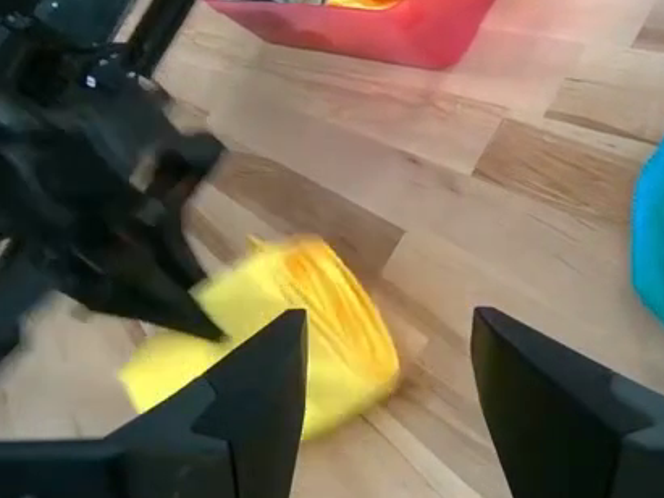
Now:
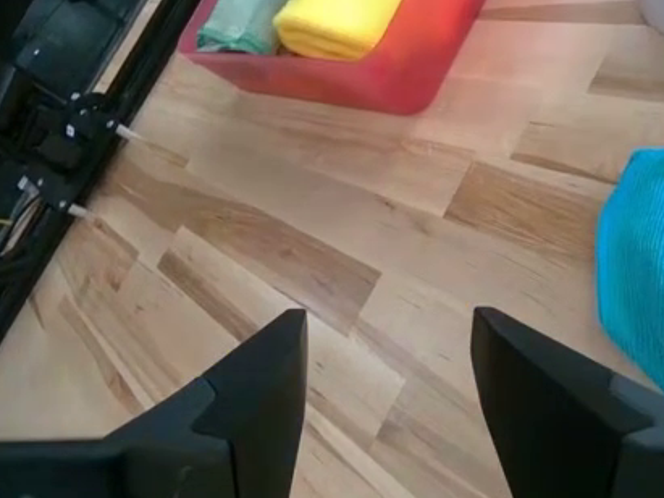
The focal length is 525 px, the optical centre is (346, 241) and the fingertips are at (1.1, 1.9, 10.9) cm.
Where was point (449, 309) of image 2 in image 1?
[475, 270]
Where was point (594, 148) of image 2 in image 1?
[635, 107]
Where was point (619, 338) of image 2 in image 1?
[652, 302]
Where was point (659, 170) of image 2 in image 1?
out of view
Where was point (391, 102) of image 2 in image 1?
[420, 56]
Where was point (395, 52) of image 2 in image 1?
[425, 3]
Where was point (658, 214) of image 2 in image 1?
out of view
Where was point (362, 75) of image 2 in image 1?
[391, 26]
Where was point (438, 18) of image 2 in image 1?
out of view
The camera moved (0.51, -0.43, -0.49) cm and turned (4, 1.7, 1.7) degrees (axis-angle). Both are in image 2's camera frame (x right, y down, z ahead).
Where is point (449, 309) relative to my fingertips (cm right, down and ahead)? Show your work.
In image 1: (475, 270)
Lens distortion: small
Without the rotation = (475, 270) rotated by (-4, -1.7, -1.7) degrees = (461, 303)
Parallax in x = 461 − 449 = 12 px
Pixels from centre = 461 − 346 = 115 px
Depth = (focal length × move right − pixels from centre × move ahead) / parallax = (525 × 0.51 − 115 × (-0.49)) / 12 = (267.75 − (-56.35)) / 12 = 324.1 / 12 = 27.0 cm
Right of the camera = (x − centre x) × depth / focal length = (449 − 346) × 27.0 / 525 = 5.3 cm
Down from the camera = (y − centre y) × depth / focal length = (309 − 241) × 27.0 / 525 = 3.5 cm
From the fingertips = (right, down, depth) − fingertips = (5.3, 3.5, 27.0) − (1.1, 1.9, 10.9) = (4.2, 1.6, 16.1) cm
Between the fingers? no
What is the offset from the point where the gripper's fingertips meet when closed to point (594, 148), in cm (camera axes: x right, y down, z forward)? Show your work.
In image 1: (635, 107)
Lens distortion: small, but the point shifts too little to triangulate reliably
Depth ≈ 26.4 cm
Right of the camera = (x − centre x) × depth / focal length = (594 − 346) × 26.4 / 525 = 12.5 cm
Down from the camera = (y − centre y) × depth / focal length = (148 − 241) × 26.4 / 525 = -4.7 cm
From the fingertips = (right, down, depth) − fingertips = (12.5, -4.7, 26.4) − (1.1, 1.9, 10.9) = (11.4, -6.6, 15.5) cm
Between the fingers? no
